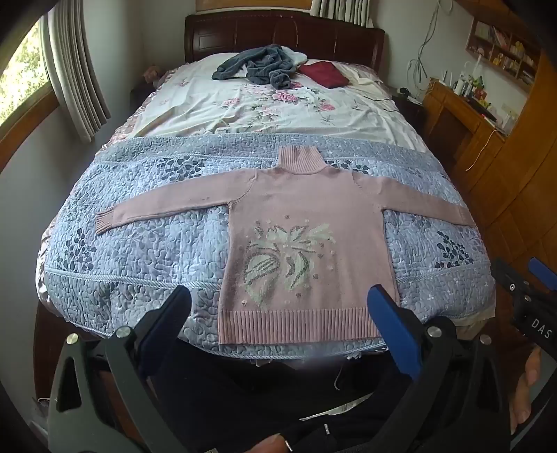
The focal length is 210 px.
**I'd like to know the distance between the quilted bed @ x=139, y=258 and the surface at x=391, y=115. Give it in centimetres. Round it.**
143 centimetres

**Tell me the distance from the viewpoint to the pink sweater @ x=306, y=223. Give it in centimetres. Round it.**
58 centimetres

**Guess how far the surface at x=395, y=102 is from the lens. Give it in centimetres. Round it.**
153 centimetres

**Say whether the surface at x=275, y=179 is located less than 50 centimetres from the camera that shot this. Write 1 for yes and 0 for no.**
0

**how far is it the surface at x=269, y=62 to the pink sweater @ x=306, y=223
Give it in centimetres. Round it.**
126 centimetres

